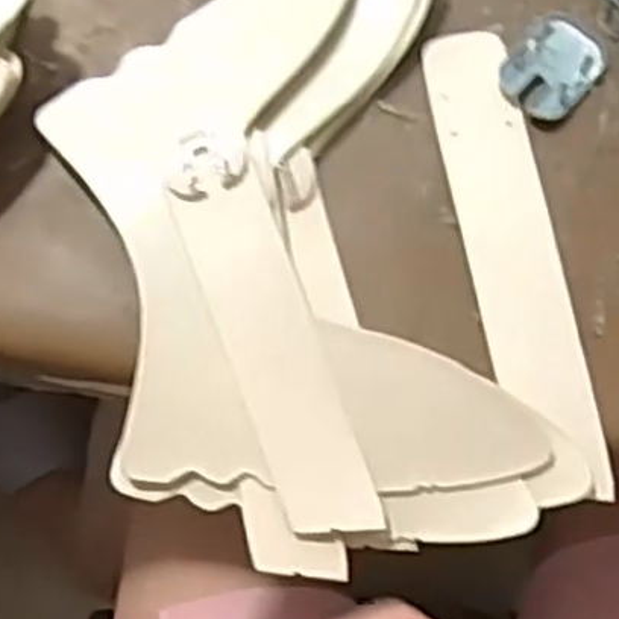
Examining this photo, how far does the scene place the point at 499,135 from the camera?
15.39 inches

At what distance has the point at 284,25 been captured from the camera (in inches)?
15.19

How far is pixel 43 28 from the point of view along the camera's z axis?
403 mm

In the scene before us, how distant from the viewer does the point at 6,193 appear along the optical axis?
390mm

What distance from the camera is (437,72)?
395 mm

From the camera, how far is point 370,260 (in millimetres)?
380

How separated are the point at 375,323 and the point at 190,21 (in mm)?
135

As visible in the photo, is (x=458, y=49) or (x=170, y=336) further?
(x=458, y=49)

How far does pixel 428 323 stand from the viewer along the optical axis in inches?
14.74

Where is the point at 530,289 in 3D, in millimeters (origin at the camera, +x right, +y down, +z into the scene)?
(79, -7, 378)

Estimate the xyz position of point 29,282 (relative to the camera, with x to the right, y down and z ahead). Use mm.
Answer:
(-100, -9, 375)

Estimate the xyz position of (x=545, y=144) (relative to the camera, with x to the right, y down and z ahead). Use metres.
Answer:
(0.087, -0.061, 0.390)

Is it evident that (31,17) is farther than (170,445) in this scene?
Yes

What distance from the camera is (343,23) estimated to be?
0.386 m

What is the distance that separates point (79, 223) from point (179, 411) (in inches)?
3.10

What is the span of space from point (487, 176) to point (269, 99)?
0.085m

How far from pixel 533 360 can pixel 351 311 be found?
67 mm

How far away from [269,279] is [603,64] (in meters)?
0.149

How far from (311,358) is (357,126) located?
0.294ft

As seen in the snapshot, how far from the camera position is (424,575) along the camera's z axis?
629mm
